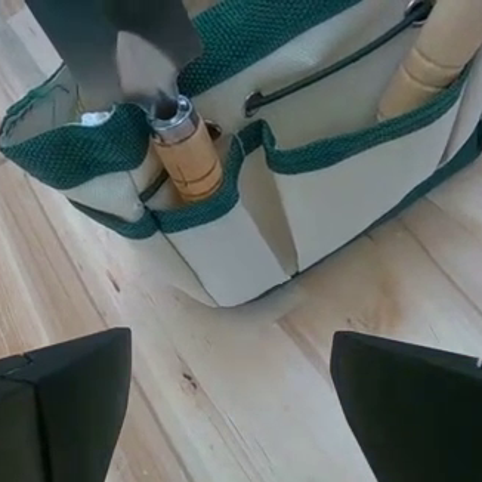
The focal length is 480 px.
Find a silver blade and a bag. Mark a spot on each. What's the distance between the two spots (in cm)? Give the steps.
Silver blade: at (126, 43), depth ≈ 12.8 cm
Bag: at (327, 169), depth ≈ 18.0 cm
Gap across the image ≈ 7.3 cm
Depth gap = 18.0 − 12.8 = 5.2 cm
Distance = √(gap across the image² + depth gap²) = √(7.3² + 5.2²) = 9.0 cm
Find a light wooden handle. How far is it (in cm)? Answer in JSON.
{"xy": [445, 53], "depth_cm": 15.5}
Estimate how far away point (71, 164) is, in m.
0.158
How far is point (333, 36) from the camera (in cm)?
16.0
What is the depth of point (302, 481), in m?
0.205
